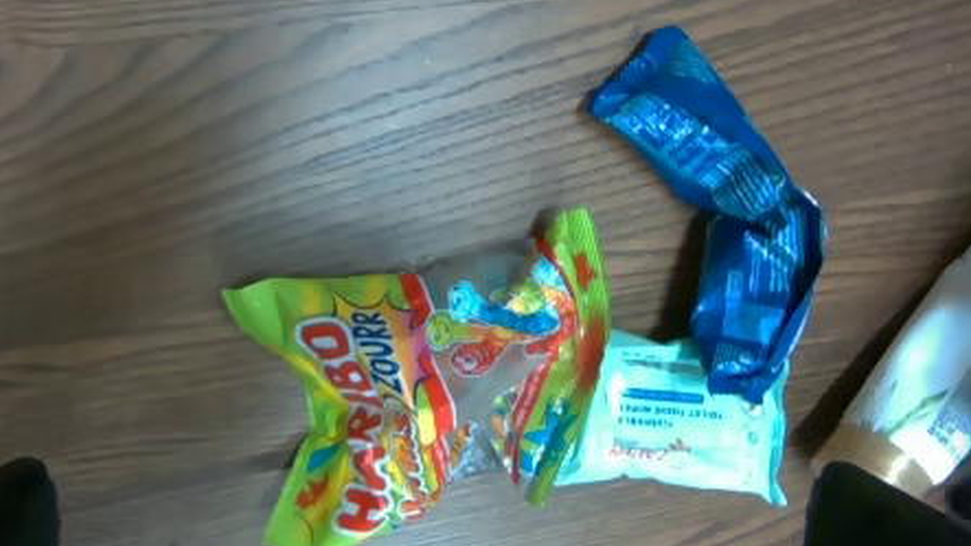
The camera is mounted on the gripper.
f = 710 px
remaining TCP advance to the blue wrapper at pixel [665, 101] (inches) = 10
jaw tip to the white tube at pixel [947, 378] distance (inches) = 15
lateral move to align with the blue wrapper at pixel [665, 101] (inches; count left as positive) = -4
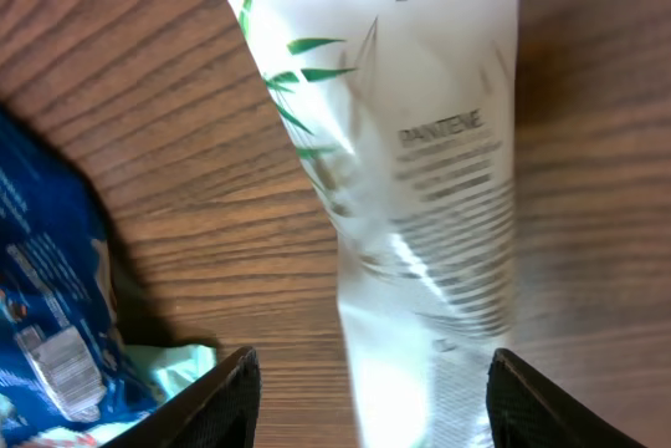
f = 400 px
jaw tip to the blue wrapper at pixel [54, 362] distance (inches) = 5
